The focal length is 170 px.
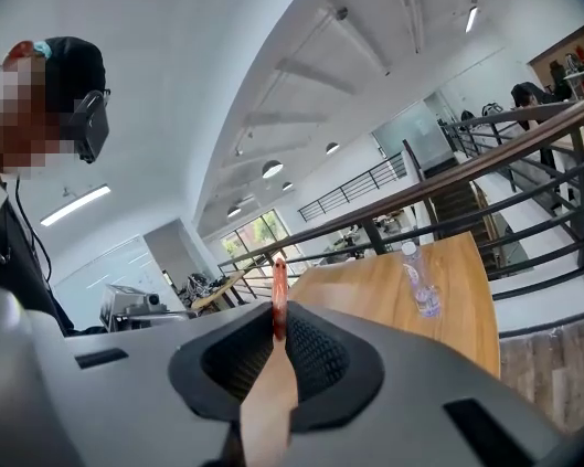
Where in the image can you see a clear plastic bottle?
(420, 278)

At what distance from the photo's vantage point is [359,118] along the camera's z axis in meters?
4.406

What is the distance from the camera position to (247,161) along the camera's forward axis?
3949 millimetres

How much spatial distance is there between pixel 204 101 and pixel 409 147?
4.940 metres

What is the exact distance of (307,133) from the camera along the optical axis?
14.684 ft

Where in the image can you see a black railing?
[500,135]

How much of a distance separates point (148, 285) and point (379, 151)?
6555 millimetres

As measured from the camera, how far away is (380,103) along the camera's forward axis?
378.3 centimetres

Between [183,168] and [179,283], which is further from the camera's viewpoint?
[179,283]

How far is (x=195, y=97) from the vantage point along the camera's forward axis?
1110 mm

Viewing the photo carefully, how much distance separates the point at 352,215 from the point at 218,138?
3.765 ft

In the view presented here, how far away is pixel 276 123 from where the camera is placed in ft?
10.925

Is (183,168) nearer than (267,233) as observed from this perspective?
Yes

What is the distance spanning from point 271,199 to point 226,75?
216.57 inches

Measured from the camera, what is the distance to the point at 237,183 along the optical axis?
4813mm

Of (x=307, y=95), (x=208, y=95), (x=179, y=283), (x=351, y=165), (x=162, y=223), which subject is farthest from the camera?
(x=351, y=165)

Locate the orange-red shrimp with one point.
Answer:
[278, 290]

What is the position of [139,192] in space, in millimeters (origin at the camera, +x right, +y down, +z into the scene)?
(-2658, -693, 2225)

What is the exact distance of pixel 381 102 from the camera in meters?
3.747

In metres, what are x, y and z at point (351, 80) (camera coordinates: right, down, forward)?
(1.545, -3.781, 3.131)
